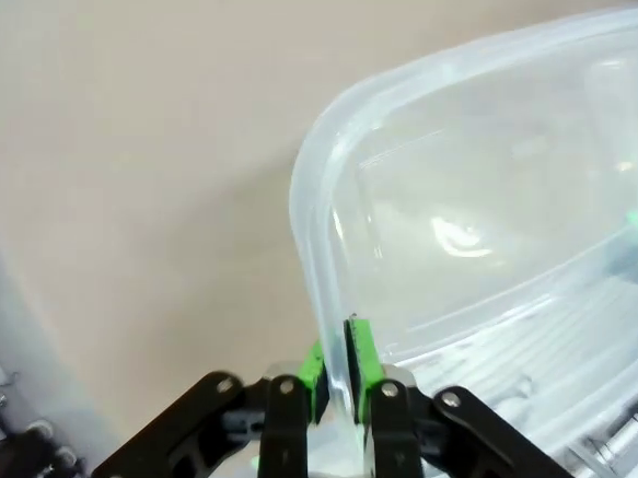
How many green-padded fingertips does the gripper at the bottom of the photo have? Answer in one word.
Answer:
Two
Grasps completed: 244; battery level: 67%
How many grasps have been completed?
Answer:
244 grasps have been completed.
Distance between point (87, 292) and the tub at (464, 230) please
Answer:
37.3cm.
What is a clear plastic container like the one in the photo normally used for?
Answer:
It is normally used for storing food or other small items.
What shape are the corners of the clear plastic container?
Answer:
The corners of the container are rounded.
